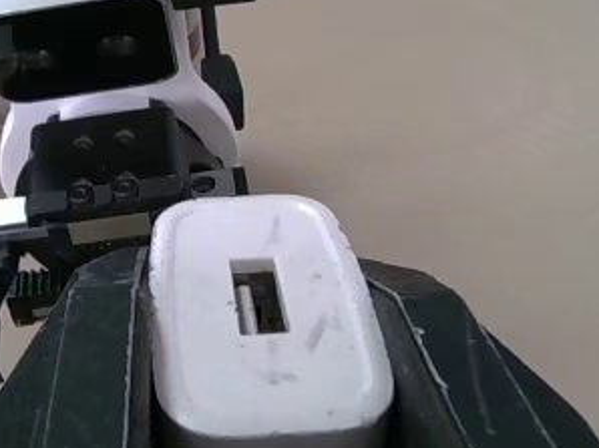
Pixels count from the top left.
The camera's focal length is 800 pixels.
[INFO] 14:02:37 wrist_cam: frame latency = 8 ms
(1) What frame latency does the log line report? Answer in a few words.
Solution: 8 ms
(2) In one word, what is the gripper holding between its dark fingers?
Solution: Charger
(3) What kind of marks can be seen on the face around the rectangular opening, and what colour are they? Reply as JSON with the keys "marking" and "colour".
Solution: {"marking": "smudges", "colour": "grey"}
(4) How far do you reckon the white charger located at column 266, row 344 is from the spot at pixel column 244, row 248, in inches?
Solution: About 0.5in.
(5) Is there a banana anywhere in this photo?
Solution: No, there isn't one.
